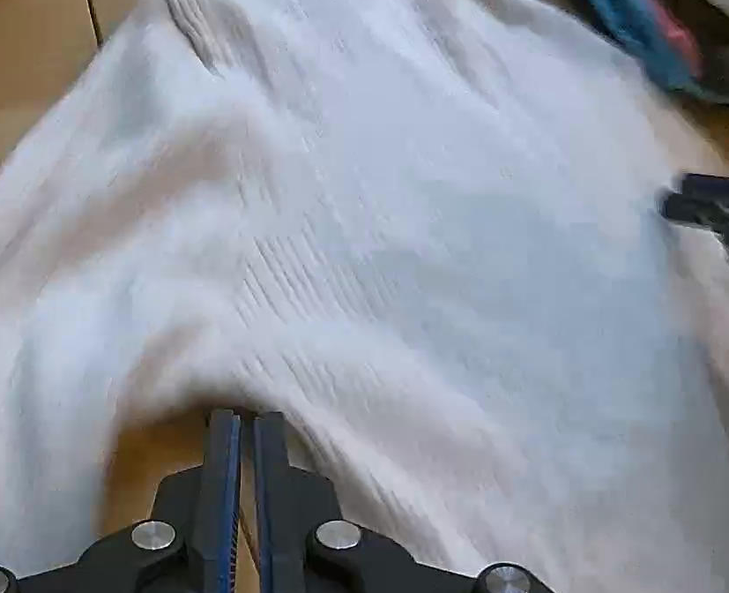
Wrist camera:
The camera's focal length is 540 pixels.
How far from the camera would you say pixel (640, 412) is? Tell me briefly.
Pixel (640, 412) lies at roughly 9.0 in from the camera.

I want to know how far pixel (525, 521) is from the camera. Tell me briefly.
Pixel (525, 521) lies at roughly 7.2 in from the camera.

What is the true 3D distance from pixel (478, 400) to pixel (307, 243)? Tell me briefly.
The actual distance between pixel (478, 400) and pixel (307, 243) is close to 3.2 in.

How far into the scene is pixel (251, 383), counting from the camera? Tell me briefly.
Seen from the camera, pixel (251, 383) lies at a depth of 6.0 in.

Depth to pixel (17, 536), please. Tell me briefly.
Pixel (17, 536) appears at a camera distance of 4.2 in.

Could you tell me how far apart pixel (525, 521) and pixel (411, 252) really are? Tell me briefly.
In the real scene, pixel (525, 521) and pixel (411, 252) are separated by 4.3 in, point to point.

what is distance of pixel (411, 252) to the camera
Tell me briefly.
In camera coordinates, pixel (411, 252) has a depth of 7.9 in.

